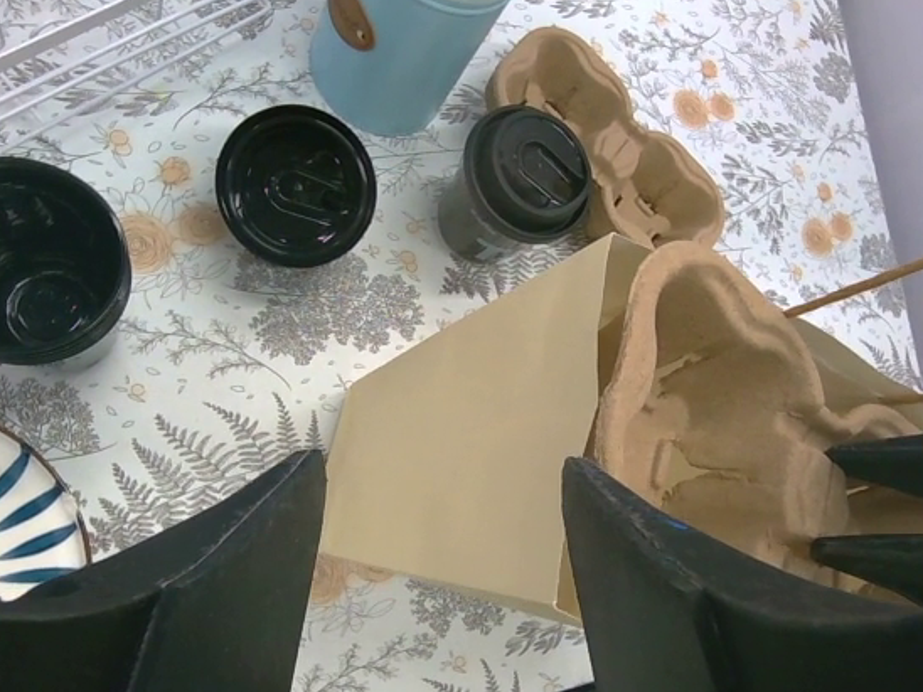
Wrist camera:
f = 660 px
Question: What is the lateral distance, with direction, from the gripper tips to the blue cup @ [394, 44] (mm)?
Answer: left: 32 mm

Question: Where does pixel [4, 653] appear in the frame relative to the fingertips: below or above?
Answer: below

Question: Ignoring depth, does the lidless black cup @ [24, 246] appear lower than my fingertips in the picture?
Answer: no

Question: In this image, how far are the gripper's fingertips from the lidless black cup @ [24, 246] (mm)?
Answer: around 299 mm

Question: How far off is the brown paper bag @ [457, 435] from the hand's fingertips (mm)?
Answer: around 104 mm

